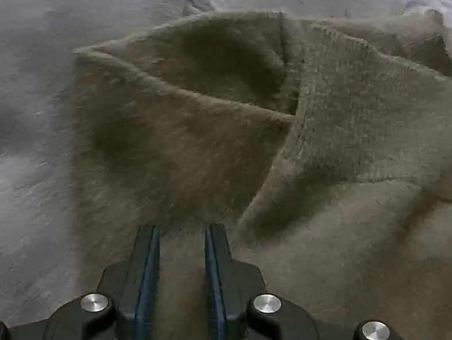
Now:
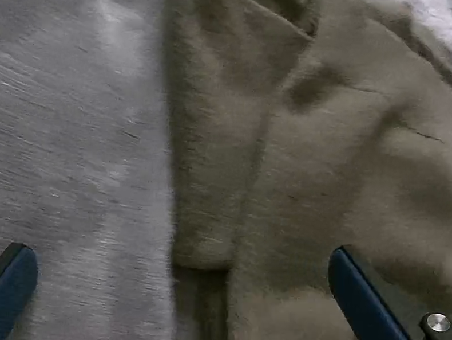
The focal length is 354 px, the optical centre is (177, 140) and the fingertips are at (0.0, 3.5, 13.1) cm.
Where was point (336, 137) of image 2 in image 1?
[327, 273]
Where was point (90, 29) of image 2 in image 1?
out of view
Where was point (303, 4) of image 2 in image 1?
[277, 67]
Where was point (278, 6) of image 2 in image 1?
[242, 82]
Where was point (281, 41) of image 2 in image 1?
[245, 141]
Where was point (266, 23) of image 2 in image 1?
[218, 122]
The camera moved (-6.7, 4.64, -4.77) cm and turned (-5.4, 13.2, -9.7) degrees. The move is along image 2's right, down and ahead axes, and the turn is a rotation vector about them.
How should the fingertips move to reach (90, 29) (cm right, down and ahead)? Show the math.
Match in image 1: out of view, so can't triangulate
Estimated depth ≈ 14.8 cm
Right of the camera ≈ -3.9 cm
Down from the camera ≈ -4.9 cm
Offset = (right, down, depth) − fingertips = (-3.9, -4.9, 14.8) − (0.0, 3.5, 13.1) = (-3.9, -8.4, 1.7) cm
Between the fingers? no
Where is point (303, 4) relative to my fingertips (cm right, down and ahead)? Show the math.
Match in image 1: (277, 67)
Lens distortion: too large to triangulate
Estimated depth ≈ 19.7 cm
Right of the camera ≈ 7.8 cm
Down from the camera ≈ -8.4 cm
Offset = (right, down, depth) − fingertips = (7.8, -8.4, 19.7) − (0.0, 3.5, 13.1) = (7.8, -11.9, 6.6) cm
Between the fingers? no
